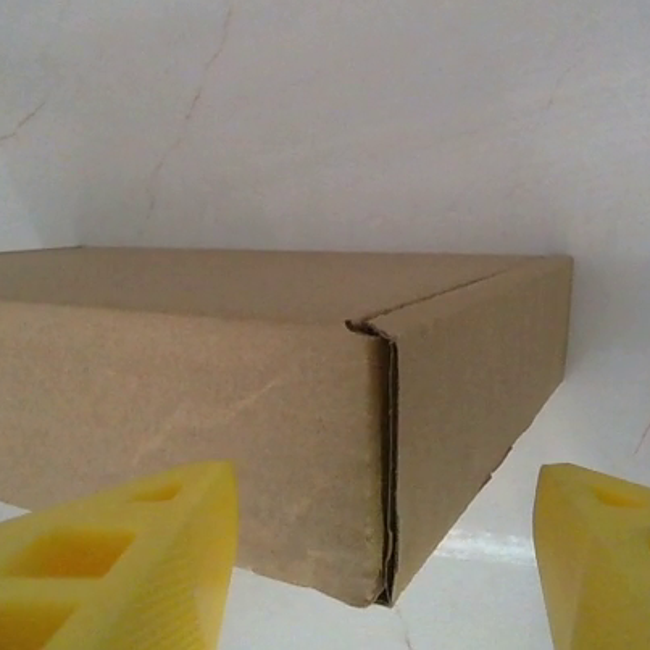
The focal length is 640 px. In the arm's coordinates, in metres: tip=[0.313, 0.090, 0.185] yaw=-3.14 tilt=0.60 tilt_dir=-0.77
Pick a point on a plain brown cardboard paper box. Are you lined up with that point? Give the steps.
Plain brown cardboard paper box: at (365, 384)
Where the gripper would land if lowered vertically: (562, 339)
Offset right in the picture ≈ -0.014 m
Offset up in the picture ≈ 0.010 m, ignoring height (the point only appears below the landing spot because of the viewpoint)
Picture right, in the arm's axes = (cos(yaw), sin(yaw)) = (cos(-3.14), sin(-3.14)) = (-1.000, -0.002)
Picture up, in the arm's axes = (-sin(yaw), cos(yaw)) = (0.002, -1.000)
Move = offset right · picture right + offset up · picture up = -0.014 · (-1.000, -0.002) + 0.010 · (0.002, -1.000) = (0.014, -0.010) m
Goal = tip + move = (0.313, 0.090) + (0.014, -0.010) = (0.327, 0.080) m
Length of the move = √(0.014² + (-0.010)²) = 0.017 m
Lined up (within 0.02 m)? 0.017 < 0.02, so yes
